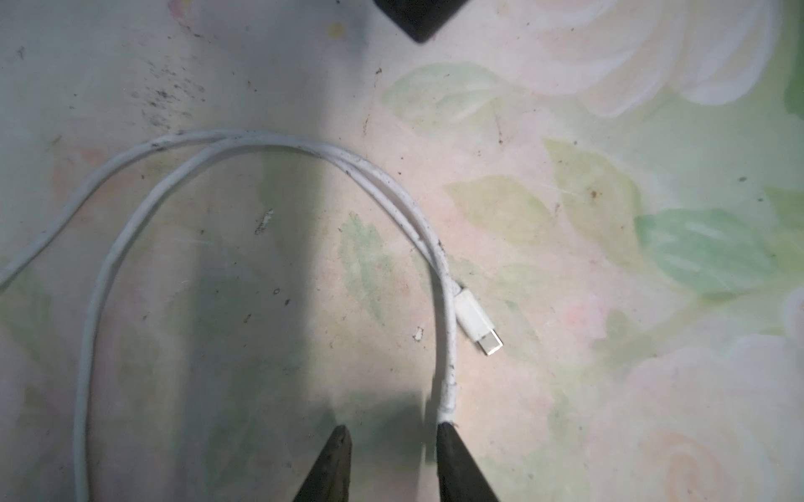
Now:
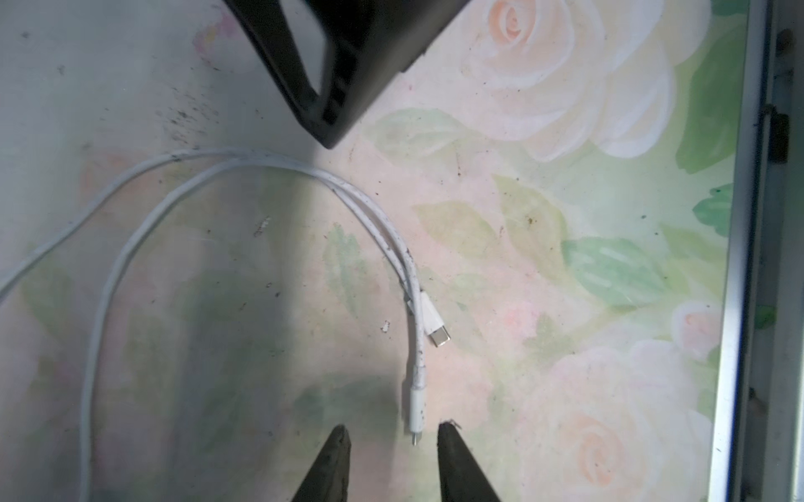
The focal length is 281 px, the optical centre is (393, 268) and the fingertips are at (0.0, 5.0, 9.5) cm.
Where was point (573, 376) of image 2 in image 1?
[655, 384]
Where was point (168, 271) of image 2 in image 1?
[160, 281]
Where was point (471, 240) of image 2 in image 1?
[519, 222]
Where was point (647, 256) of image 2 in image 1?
[748, 229]
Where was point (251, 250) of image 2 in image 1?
[252, 251]
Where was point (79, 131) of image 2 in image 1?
[47, 123]
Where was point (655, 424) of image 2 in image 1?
[765, 439]
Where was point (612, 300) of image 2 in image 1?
[703, 288]
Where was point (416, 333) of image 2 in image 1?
[447, 342]
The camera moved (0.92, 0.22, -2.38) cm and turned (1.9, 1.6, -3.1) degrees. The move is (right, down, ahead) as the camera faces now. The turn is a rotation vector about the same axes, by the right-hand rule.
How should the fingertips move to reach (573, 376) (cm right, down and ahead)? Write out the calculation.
In image 1: (655, 384)
Lens distortion: small
Corrected for the turn = (655, 384) rotated by (-1.9, -1.6, 3.1) degrees = (638, 406)
Parallax in x = 638 − 573 = 65 px
Pixels from centre = 638 − 393 = 245 px
Depth = (focal length × move right − pixels from centre × move ahead) / parallax = (281 × 0.92 − 245 × (-2.38)) / 65 = (258.52 − (-583.1)) / 65 = 841.62 / 65 = 12.9 cm
Right of the camera ≈ 8.3 cm
Down from the camera ≈ 4.7 cm
Offset = (right, down, depth) − fingertips = (8.3, 4.7, 12.9) − (0.0, 5.0, 9.5) = (8.3, -0.3, 3.4) cm
Between the fingers? no
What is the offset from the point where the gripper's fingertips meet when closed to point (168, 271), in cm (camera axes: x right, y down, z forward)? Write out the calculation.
In image 1: (160, 281)
Lens distortion: small
Corrected for the turn = (160, 281) rotated by (-1.9, -1.6, 3.1) degrees = (145, 278)
Parallax in x = 145 − 168 = -23 px
Pixels from centre = 145 − 393 = -248 px
Depth = (focal length × move right − pixels from centre × move ahead) / parallax = (281 × 0.92 − (-248) × (-2.38)) / (-23) = (258.52 − 590.24) / (-23) = -331.72 / (-23) = 14.4 cm
Right of the camera = (x − centre x) × depth / focal length = (168 − 393) × 14.4 / 281 = -11.5 cm
Down from the camera = (y − centre y) × depth / focal length = (271 − 268) × 14.4 / 281 = 0.2 cm
Offset = (right, down, depth) − fingertips = (-11.5, 0.2, 14.4) − (0.0, 5.0, 9.5) = (-11.5, -4.8, 4.9) cm
Between the fingers? no
